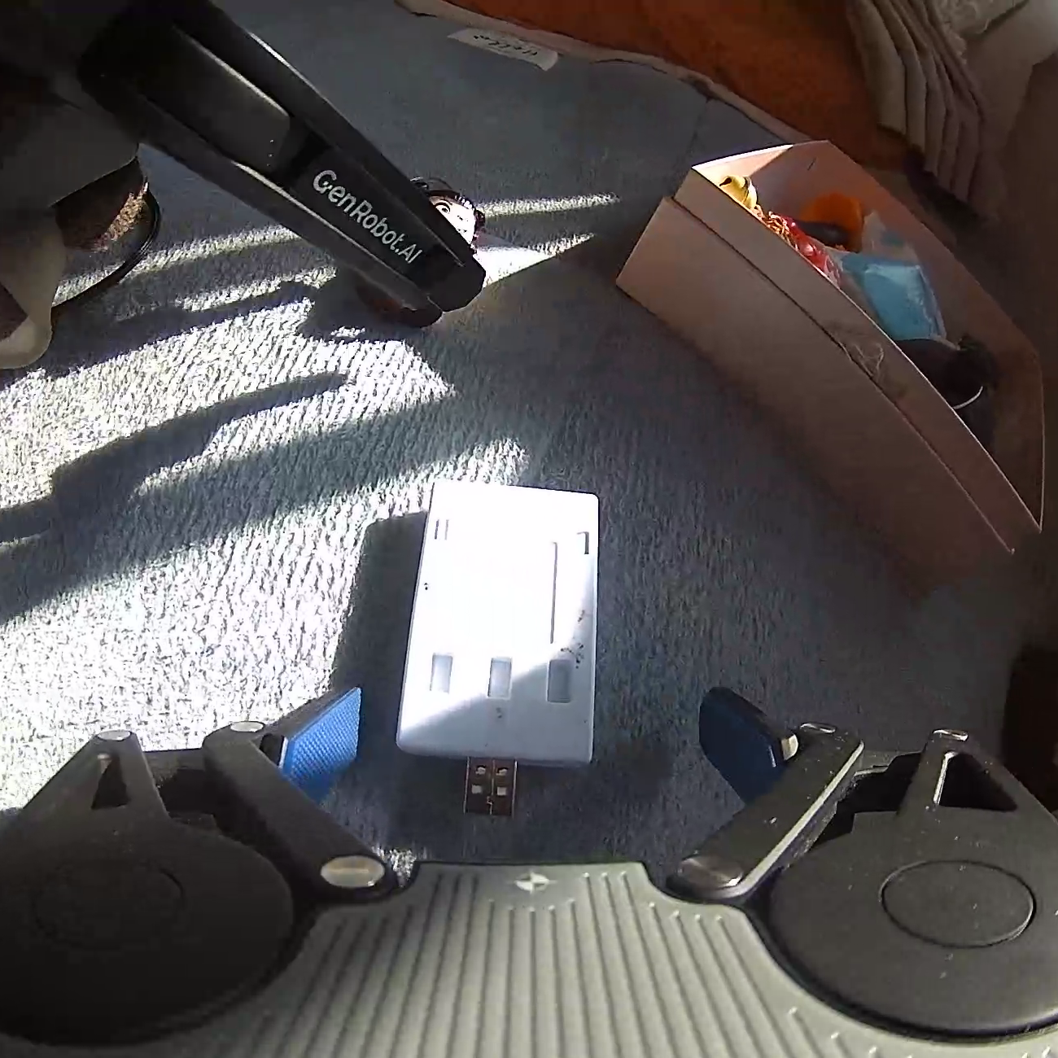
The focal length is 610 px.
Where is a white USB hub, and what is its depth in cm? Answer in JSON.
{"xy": [504, 622], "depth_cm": 13.2}
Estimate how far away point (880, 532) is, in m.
0.23
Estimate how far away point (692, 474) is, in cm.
21.3
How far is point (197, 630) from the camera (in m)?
0.14
